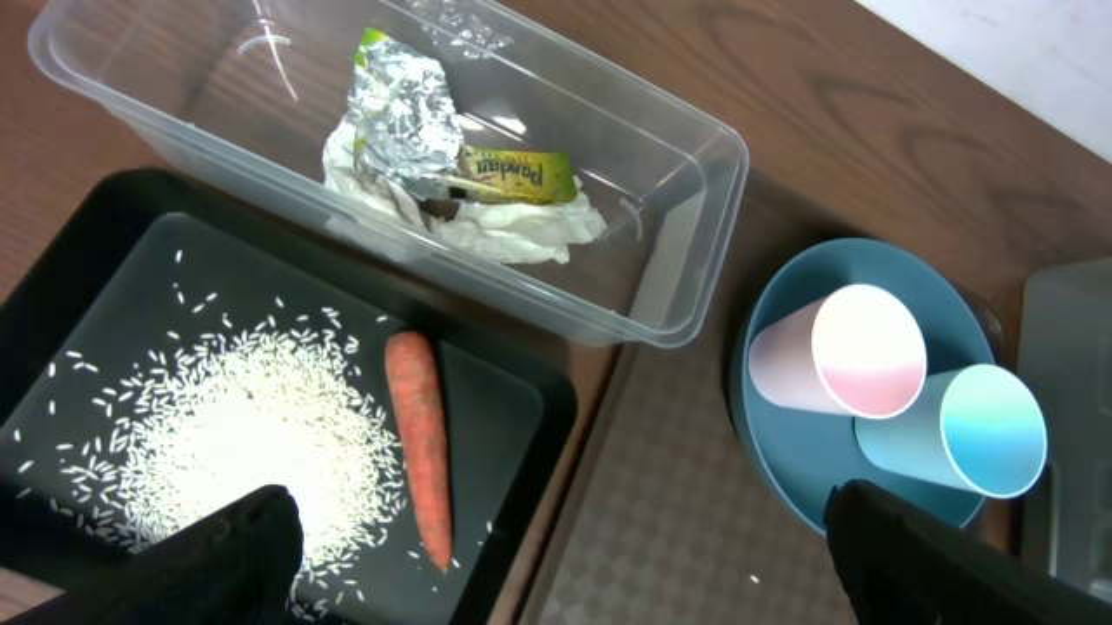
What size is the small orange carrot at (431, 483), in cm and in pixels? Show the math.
Actual size ≈ 13.0 cm
Edges: (404, 334), (447, 568)
Apparent size = √((447 − 404)² + (568 − 334)²) = 238 px
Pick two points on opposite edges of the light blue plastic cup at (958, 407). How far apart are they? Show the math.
Actual size ≈ 7.0 cm
Edges: (940, 482), (968, 366)
Apparent size = √((968 − 940)² + (482 − 366)²) = 119 px
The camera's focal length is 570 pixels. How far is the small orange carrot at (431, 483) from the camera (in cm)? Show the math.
Distance from the camera = focal length × actual size ÷ apparent size = 570 × 13.0 ÷ 238 = 31.1 cm
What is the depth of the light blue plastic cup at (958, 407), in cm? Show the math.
Distance from the camera = focal length × actual size ÷ apparent size = 570 × 7.0 ÷ 119 = 33.5 cm
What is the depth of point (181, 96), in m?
0.325
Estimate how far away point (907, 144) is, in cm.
47.3
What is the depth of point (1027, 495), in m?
0.425
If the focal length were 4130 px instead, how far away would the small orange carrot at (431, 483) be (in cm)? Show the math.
Distance from the camera = focal length × actual size ÷ apparent size = 4130 × 13.0 ÷ 238 = 225.6 cm
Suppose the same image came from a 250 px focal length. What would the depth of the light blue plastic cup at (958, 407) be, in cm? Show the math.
Distance from the camera = focal length × actual size ÷ apparent size = 250 × 7.0 ÷ 119 = 14.7 cm
